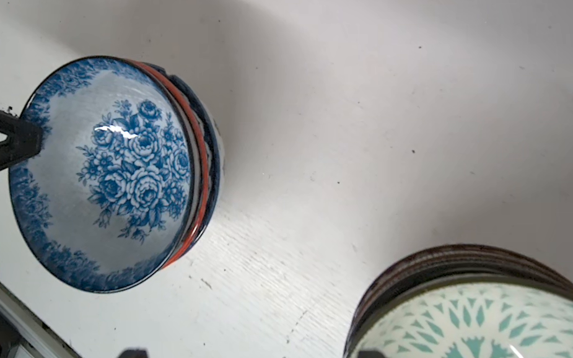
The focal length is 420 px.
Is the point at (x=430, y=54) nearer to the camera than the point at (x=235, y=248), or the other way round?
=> I'd say the point at (x=430, y=54).
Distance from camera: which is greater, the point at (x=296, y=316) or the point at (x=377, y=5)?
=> It's the point at (x=296, y=316).
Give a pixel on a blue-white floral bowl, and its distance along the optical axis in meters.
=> (x=114, y=165), 0.257 m
